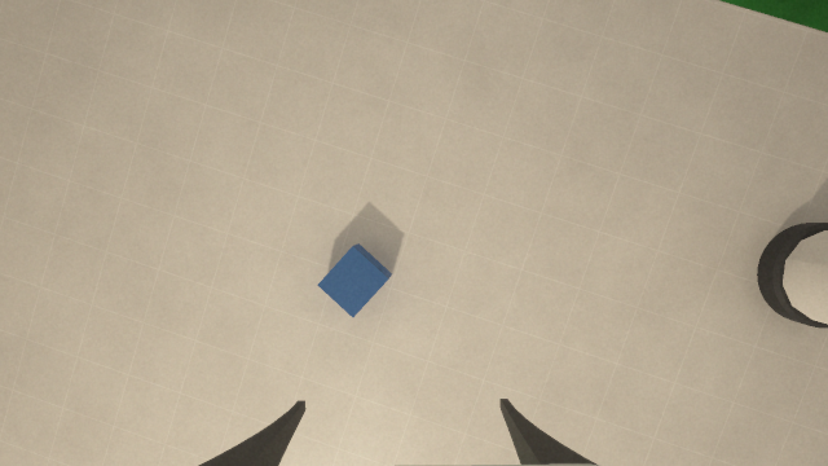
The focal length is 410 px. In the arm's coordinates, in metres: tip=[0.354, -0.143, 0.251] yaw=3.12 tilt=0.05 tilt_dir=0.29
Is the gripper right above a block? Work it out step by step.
Block: at (355, 280)
Where the gripper would land: (422, 293)
Error right in the image ≈ -0.057 m
Error up in the image ≈ 0.018 m
Image right, in the arm's axes = (cos(yaw), sin(yaw)) = (cos(3.12), sin(3.12)) = (-1.000, 0.022)
Image up, in the arm's axes = (-sin(yaw), cos(yaw)) = (-0.022, -1.000)
Move = error right × image right + error up × image up = -0.057 × (-1.000, 0.022) + 0.018 × (-0.022, -1.000) = (0.057, -0.019) m
Target = tip + move = (0.354, -0.143) + (0.057, -0.019) = (0.411, -0.162) m
Length of the move = √(0.057² + (-0.019)²) = 0.060 m
Lined up (within 0.02 m)? 0.060 ≥ 0.02, so no
